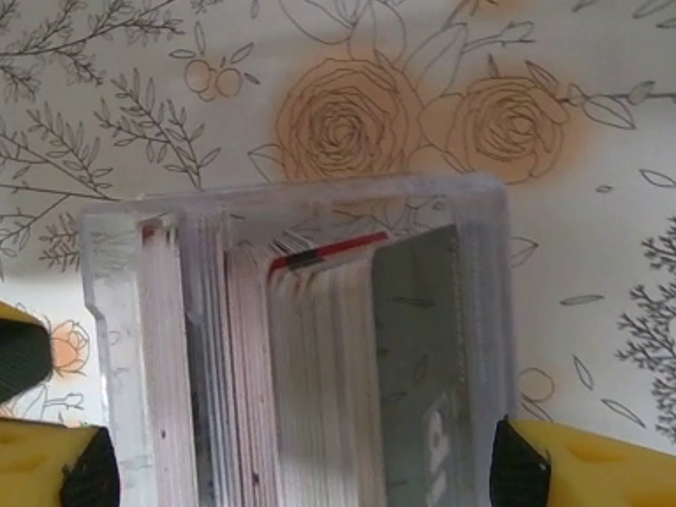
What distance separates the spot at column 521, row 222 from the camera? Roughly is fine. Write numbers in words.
Seventeen centimetres.
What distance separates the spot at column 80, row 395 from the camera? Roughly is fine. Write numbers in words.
Twenty-two centimetres.
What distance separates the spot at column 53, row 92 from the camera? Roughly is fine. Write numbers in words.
Twenty-one centimetres.
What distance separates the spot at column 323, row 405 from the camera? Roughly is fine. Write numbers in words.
Twelve centimetres.
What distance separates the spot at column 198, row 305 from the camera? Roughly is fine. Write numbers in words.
Fourteen centimetres.
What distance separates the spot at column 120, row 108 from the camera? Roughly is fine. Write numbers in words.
Twenty centimetres.
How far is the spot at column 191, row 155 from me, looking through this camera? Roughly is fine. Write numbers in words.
Twenty centimetres.
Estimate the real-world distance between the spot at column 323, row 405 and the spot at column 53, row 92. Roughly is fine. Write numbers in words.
Fifteen centimetres.
